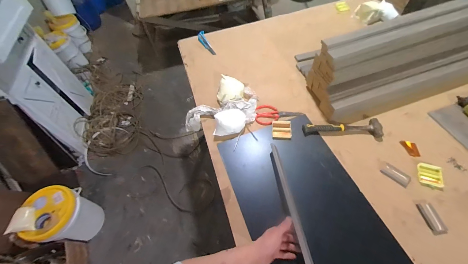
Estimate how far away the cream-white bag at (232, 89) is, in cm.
89.2
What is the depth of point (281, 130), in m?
0.793
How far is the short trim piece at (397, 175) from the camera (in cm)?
66.7
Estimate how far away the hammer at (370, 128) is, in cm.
75.8
